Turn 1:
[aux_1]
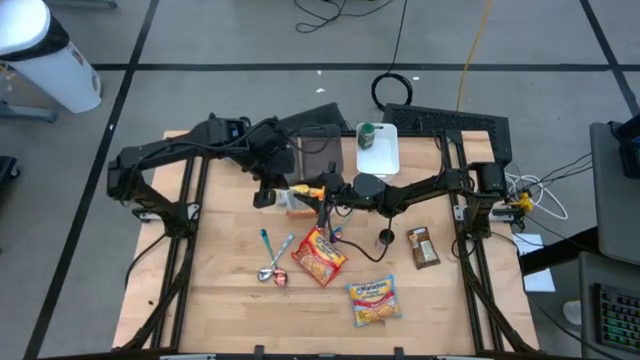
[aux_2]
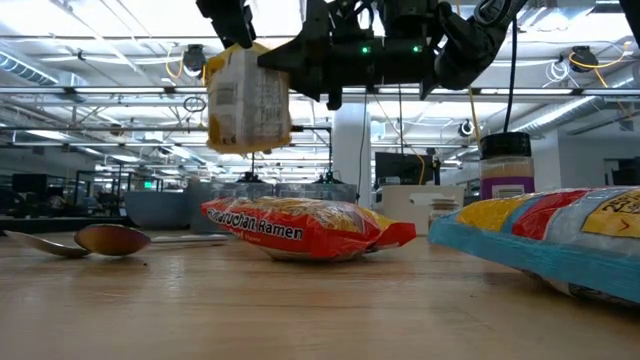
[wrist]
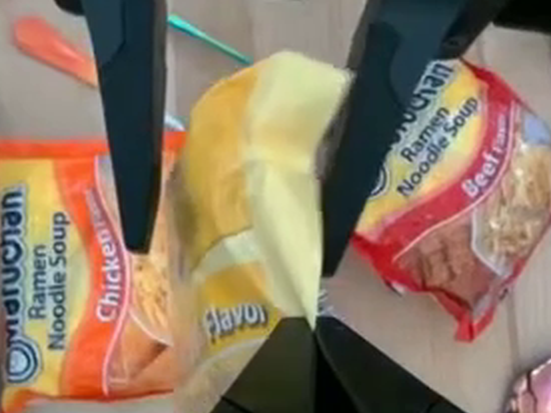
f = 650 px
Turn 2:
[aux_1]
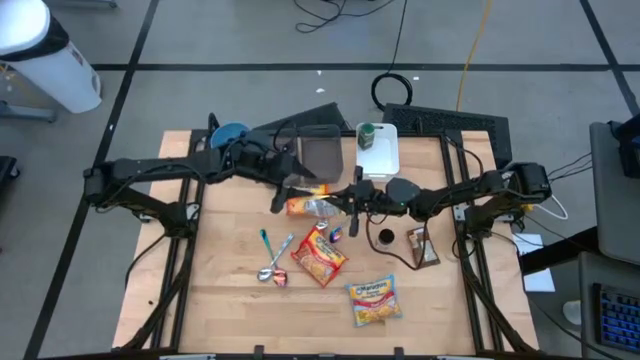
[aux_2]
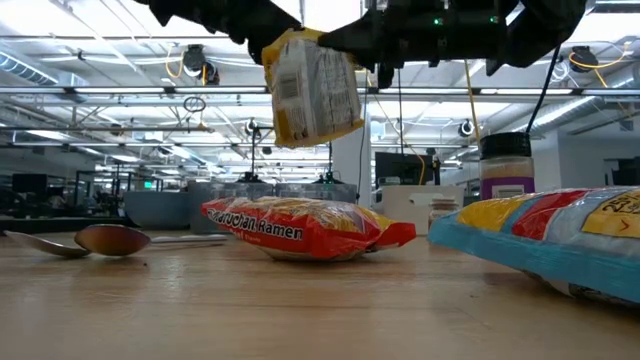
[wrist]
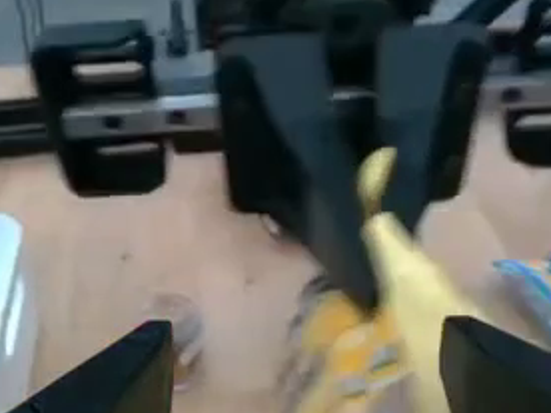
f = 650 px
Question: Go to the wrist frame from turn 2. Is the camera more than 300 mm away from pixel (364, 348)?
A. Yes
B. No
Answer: B.

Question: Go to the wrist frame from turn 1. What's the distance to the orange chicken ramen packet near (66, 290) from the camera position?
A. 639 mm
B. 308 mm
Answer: B.

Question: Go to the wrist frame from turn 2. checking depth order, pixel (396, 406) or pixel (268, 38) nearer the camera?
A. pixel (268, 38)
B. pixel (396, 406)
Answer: B.

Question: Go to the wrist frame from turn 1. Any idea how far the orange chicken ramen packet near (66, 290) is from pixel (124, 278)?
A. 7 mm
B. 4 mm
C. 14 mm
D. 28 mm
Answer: D.

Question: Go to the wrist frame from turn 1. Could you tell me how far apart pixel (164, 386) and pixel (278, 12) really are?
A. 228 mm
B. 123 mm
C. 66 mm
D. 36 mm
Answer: A.

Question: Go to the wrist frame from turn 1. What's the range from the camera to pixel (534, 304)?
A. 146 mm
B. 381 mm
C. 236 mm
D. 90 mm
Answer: B.

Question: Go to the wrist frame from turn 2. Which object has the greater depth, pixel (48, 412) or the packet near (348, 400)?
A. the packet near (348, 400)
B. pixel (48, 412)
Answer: A.

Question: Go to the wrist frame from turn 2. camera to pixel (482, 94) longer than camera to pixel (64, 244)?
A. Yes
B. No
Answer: B.

